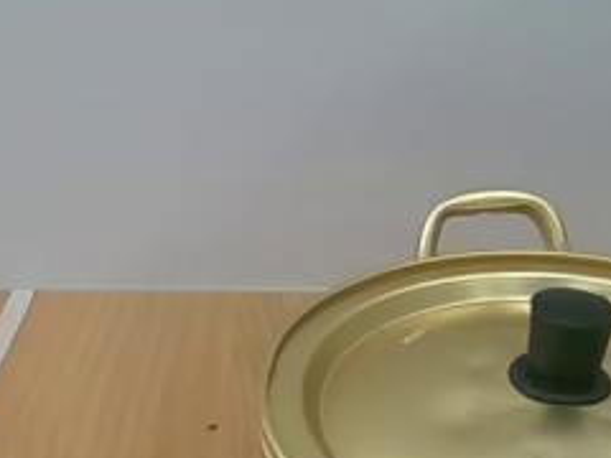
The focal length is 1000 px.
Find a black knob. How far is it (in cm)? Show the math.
Location: (568, 326)
Edges: (559, 404), (567, 287)
Apparent size = √((567 - 559)² + (404 - 287)²) = 117 px
True size ≈ 3.3 cm
Depth = focal length · true size / apparent size = 1000 · 3.3 / 117 = 28.2 cm
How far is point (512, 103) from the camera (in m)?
0.44
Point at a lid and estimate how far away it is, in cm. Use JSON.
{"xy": [535, 428], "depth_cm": 25.8}
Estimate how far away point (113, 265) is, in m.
0.49
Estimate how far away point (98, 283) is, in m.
0.50
